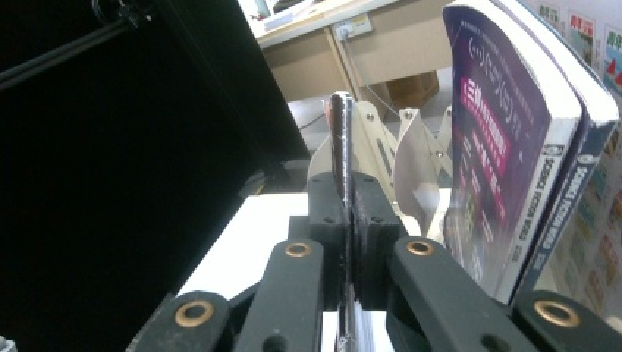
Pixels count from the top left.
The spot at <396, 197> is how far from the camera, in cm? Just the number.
31.5
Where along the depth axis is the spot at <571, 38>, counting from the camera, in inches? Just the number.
7.0
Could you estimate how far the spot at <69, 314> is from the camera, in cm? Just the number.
105.0
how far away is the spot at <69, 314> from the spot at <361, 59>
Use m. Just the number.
1.565
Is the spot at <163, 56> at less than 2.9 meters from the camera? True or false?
True.
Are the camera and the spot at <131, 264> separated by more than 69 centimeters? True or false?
True.
